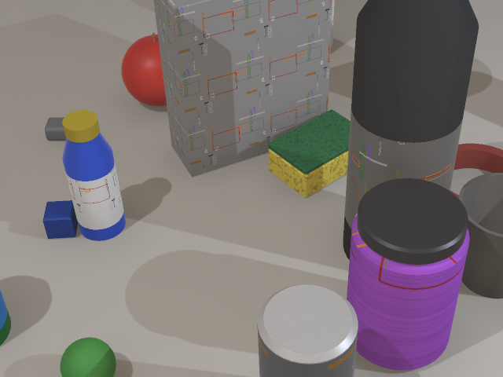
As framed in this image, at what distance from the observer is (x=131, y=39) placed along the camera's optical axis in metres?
1.03

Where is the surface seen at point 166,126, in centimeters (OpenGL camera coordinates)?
(-9.4, 6.8, -88.6)

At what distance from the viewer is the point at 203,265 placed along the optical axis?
727 mm

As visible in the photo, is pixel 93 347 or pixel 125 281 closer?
pixel 93 347

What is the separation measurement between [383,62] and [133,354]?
308 mm

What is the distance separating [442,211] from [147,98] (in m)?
0.41

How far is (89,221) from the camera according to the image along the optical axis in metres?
0.74

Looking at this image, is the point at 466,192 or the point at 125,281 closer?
the point at 466,192

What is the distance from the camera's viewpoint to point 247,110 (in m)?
0.80

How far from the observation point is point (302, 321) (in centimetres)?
52.1

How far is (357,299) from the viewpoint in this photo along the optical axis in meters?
0.61

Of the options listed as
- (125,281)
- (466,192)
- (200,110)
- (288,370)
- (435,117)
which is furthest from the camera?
(200,110)

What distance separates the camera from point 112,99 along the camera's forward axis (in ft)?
3.05

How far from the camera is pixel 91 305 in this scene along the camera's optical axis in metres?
0.70

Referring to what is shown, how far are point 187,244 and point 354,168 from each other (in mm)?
185

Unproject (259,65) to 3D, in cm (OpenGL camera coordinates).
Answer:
(0.8, 11.8, -77.0)

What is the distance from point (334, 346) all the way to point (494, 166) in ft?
1.23
